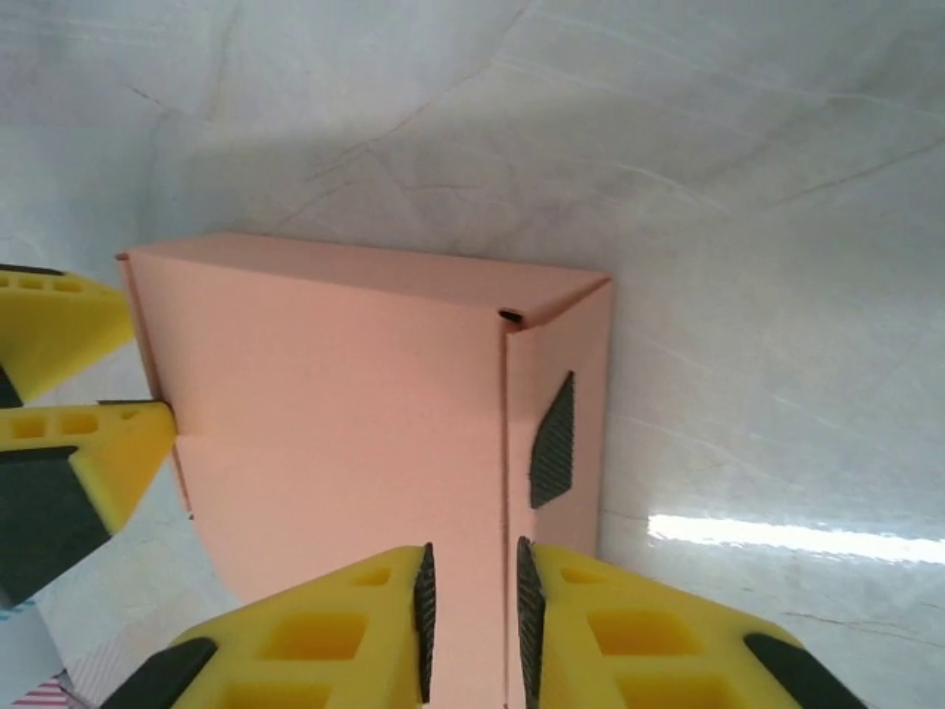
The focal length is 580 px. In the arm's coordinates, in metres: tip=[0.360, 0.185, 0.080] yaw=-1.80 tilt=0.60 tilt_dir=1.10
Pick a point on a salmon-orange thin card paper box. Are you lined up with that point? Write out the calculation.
Salmon-orange thin card paper box: pixel (372, 399)
Going straight down, the gripper lands at: (609, 435)
Offset right in the image: about -0.048 m
Offset up in the image: about 0.010 m
Image right, in the arm's axes = (cos(yaw), sin(yaw)) = (cos(-1.80), sin(-1.80)) = (-0.227, -0.974)
Image up, in the arm's axes = (-sin(yaw), cos(yaw)) = (0.974, -0.227)
Move = offset right * image right + offset up * image up = -0.048 * (-0.227, -0.974) + 0.010 * (0.974, -0.227) = (0.021, 0.044) m
Target = tip + move = (0.360, 0.185) + (0.021, 0.044) = (0.381, 0.229) m
Distance to move = sqrt(0.021^2 + 0.044^2) = 0.049 m
Lined up (within 0.02 m)? 0.049 >= 0.02, so no
